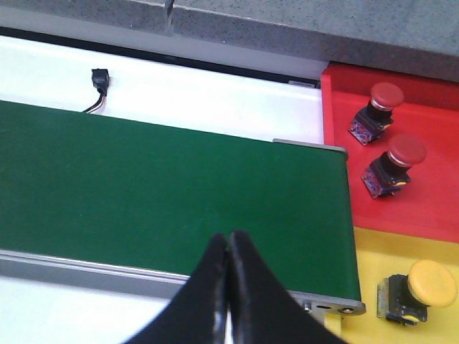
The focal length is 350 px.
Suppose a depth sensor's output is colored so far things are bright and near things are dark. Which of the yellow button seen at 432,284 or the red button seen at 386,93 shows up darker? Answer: the yellow button
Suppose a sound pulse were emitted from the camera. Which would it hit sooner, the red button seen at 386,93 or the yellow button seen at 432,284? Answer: the yellow button
